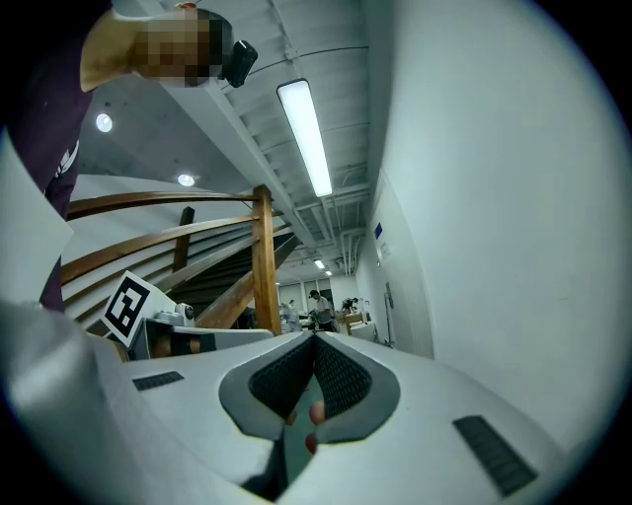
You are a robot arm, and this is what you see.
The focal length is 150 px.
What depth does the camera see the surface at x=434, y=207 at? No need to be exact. It's 25 in away.
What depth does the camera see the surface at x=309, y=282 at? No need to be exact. It's 168 in away.
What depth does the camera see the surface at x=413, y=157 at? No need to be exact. It's 27 in away.
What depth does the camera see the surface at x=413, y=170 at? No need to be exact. It's 29 in away.
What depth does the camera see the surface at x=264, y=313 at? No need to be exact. It's 44 in away.
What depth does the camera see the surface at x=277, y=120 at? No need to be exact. It's 41 in away.
